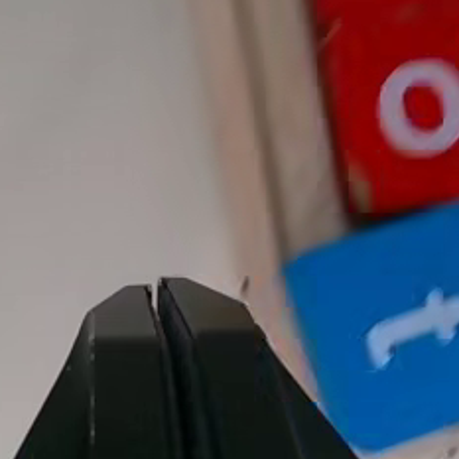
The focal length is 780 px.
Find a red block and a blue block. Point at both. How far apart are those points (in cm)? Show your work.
Red block: at (436, 107), depth ≈ 12.0 cm
Blue block: at (414, 343), depth ≈ 11.9 cm
Difference across the image ≈ 3.7 cm
Depth difference = 12.0 − 11.9 = 0.1 cm
Total distance = √(difference across the image² + depth difference²) = √(3.7² + 0.1²) = 3.7 cm
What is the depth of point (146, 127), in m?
0.144
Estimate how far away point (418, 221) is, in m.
0.120
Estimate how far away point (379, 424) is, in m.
0.119
